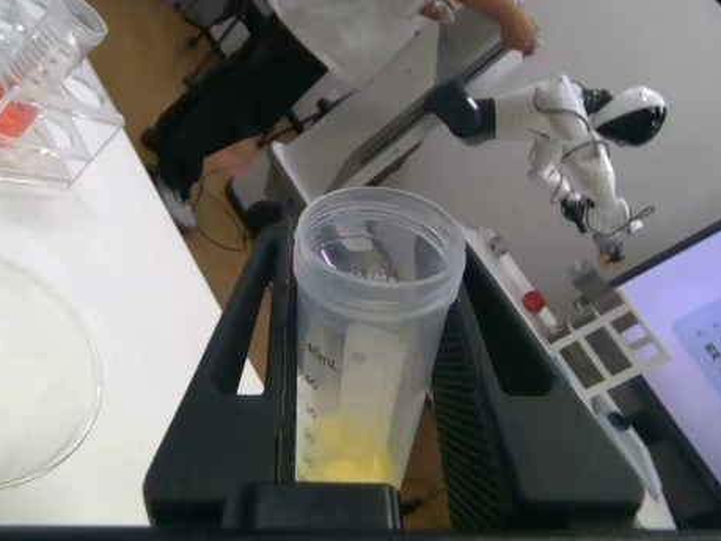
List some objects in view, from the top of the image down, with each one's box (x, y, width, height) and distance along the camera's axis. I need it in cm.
white humanoid robot: [424, 75, 242, 188], 161.4 cm
white rack: [467, 228, 204, 175], 163.9 cm
red cap: [523, 289, 24, 26], 183.9 cm

